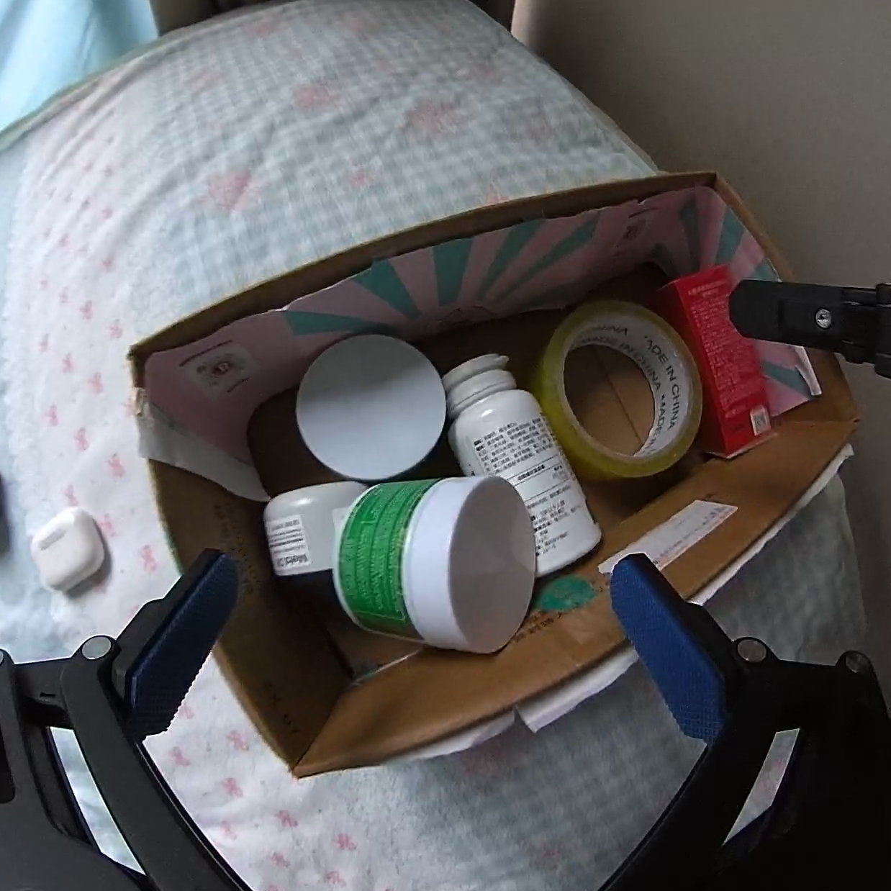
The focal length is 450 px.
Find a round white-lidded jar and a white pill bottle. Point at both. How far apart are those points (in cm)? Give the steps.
Round white-lidded jar: at (373, 417), depth ≈ 19.7 cm
White pill bottle: at (520, 464), depth ≈ 19.5 cm
Gap in the image plane ≈ 6.9 cm
Depth gap = 19.7 - 19.5 = 0.2 cm
Straight-line distance = √(gap in the image plane² + depth gap²) = √(6.9² + 0.2²) = 6.9 cm
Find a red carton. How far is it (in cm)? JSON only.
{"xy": [722, 363], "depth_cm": 21.3}
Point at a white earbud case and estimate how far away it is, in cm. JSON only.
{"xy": [67, 550], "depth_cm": 20.1}
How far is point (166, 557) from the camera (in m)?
0.217
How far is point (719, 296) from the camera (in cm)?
21.1
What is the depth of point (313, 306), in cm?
17.0
